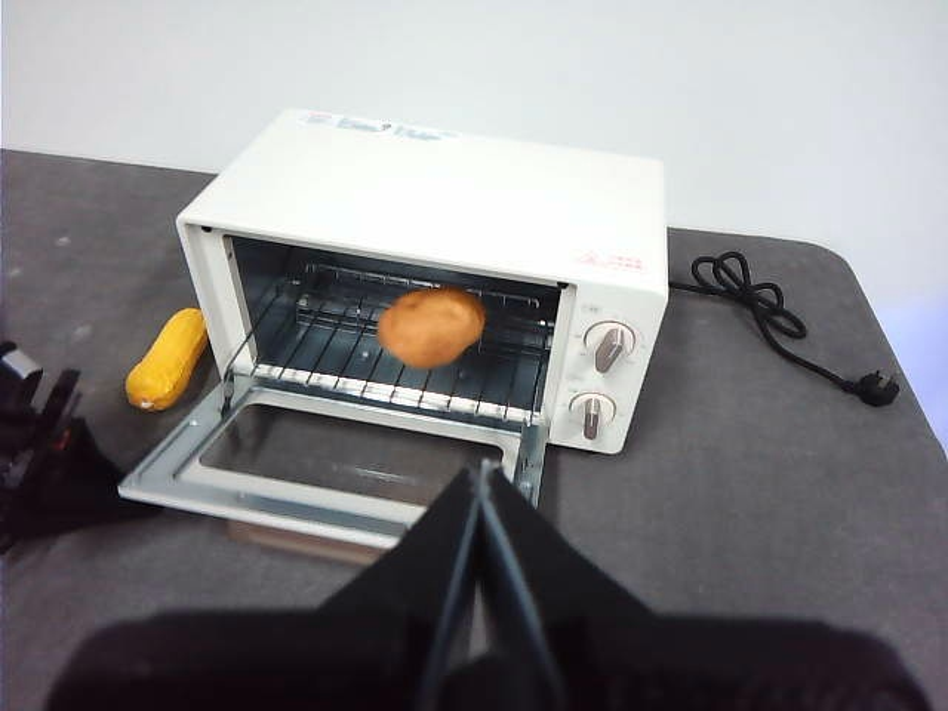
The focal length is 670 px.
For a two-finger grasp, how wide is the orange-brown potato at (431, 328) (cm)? ~8.6 cm.
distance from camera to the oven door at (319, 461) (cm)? ~57.8 cm.
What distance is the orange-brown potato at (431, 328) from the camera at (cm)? ~51.8 cm.
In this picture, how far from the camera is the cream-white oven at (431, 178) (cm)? ~54.9 cm.
